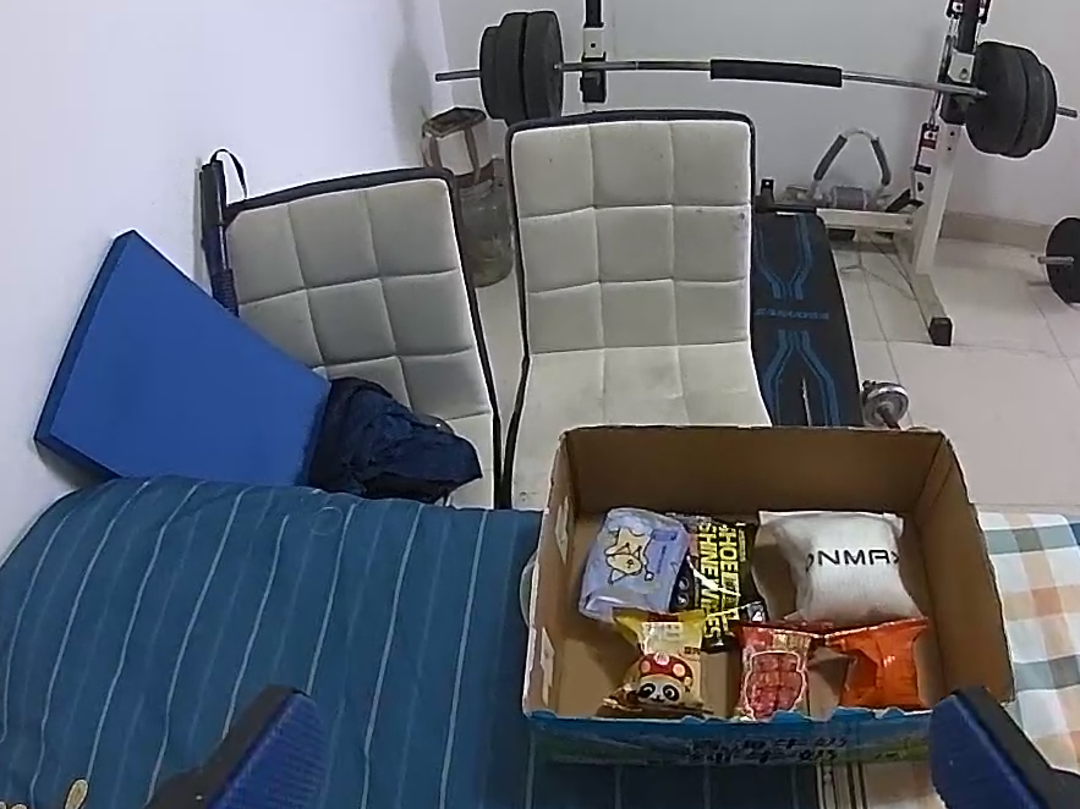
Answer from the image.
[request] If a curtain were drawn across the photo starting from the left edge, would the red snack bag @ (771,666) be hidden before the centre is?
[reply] No.
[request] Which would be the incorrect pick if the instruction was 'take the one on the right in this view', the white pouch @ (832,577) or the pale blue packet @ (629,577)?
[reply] The pale blue packet.
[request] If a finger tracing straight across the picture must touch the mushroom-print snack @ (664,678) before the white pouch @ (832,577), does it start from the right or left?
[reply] Left.
